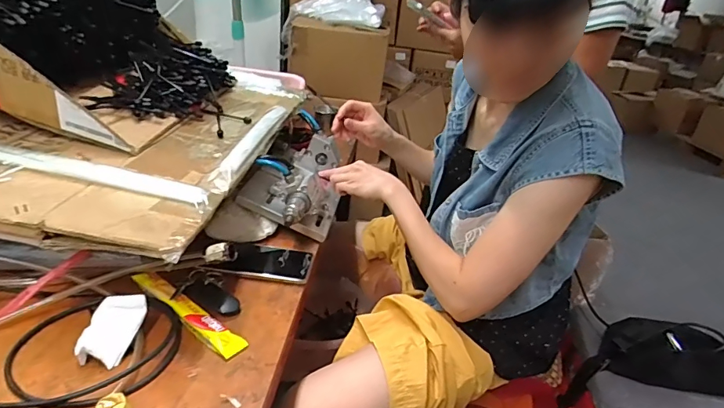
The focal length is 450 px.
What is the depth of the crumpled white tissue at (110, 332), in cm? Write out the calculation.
Endpoints: (126, 294), (84, 365)
Physical size ≈ 9.1 cm
Size in pixels = sqrt((126 - 84)^2 + (365 - 294)^2) = 82 px
Distance from the camera = focal length * physical size / size in pixels = 450 * 9.1 / 82 = 49.9 cm
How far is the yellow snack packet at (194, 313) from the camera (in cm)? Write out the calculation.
Endpoints: (133, 275), (238, 353)
Physical size ≈ 16.5 cm
Size in pixels = sqrt((238 - 133)^2 + (353 - 275)^2) = 131 px
Distance from the camera = focal length * physical size / size in pixels = 450 * 16.5 / 131 = 56.7 cm
